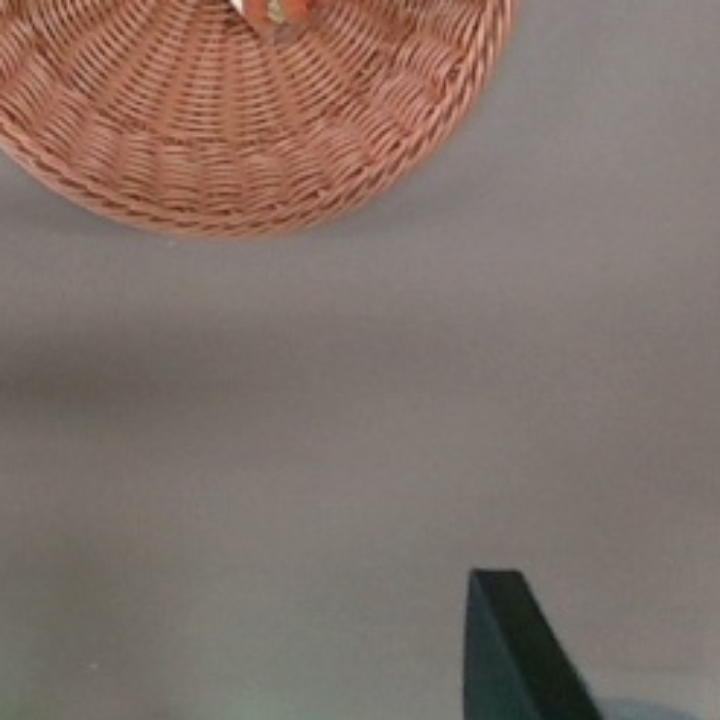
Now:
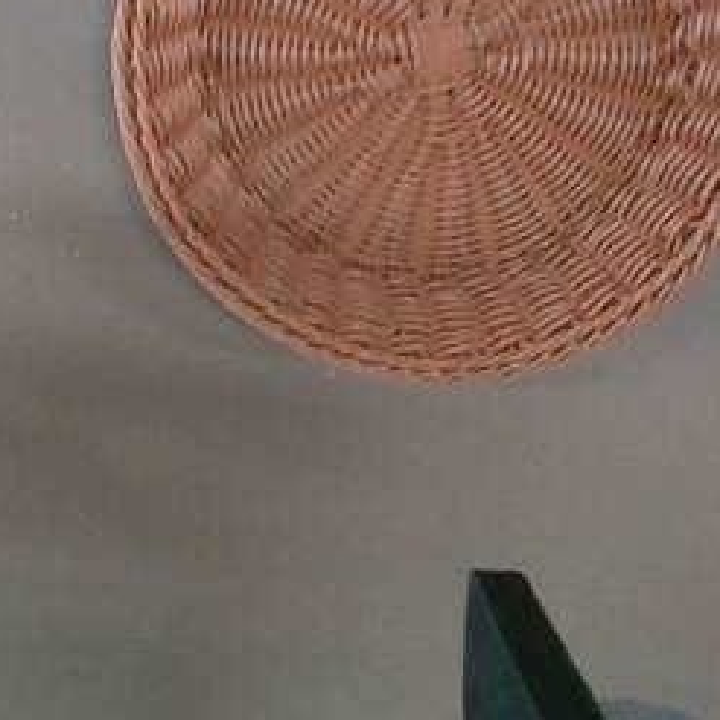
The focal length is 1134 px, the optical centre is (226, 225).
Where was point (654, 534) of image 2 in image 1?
[483, 360]
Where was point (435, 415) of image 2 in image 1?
[269, 272]
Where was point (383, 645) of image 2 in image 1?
[253, 488]
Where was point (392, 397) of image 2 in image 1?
[227, 260]
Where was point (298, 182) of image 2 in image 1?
[111, 71]
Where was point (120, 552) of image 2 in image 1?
[5, 429]
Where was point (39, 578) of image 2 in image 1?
out of view
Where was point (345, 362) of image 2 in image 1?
[162, 226]
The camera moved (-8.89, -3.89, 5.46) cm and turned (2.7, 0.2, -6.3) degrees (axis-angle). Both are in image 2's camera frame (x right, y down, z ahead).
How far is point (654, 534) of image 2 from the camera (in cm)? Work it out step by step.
Same point in image 1: (483, 360)
Lens distortion: small
With the camera's turn undone = (483, 360) rotated by (-2.7, -0.2, 6.3) degrees = (461, 442)
Shift in x = 461 − 654 = -193 px
Pixels from centre = 461 − 226 = 235 px
Depth = (focal length × move right − pixels from centre × move ahead) / shift = (1134 × (-8.89) − 235 × 5.46) / (-193) = (-10081.26 − 1283.1) / (-193) = -11364.36 / (-193) = 58.9 cm
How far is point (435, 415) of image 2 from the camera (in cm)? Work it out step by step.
Same point in image 1: (269, 272)
Lens distortion: small
With the camera's turn undone = (269, 272) rotated by (-2.7, -0.2, 6.3) degrees = (257, 330)
Shift in x = 257 − 435 = -178 px
Pixels from centre = 257 − 226 = 31 px
Depth = (focal length × move right − pixels from centre × move ahead) / shift = (1134 × (-8.89) − 31 × 5.46) / (-178) = (-10081.26 − 169.26) / (-178) = -10250.52 / (-178) = 57.6 cm
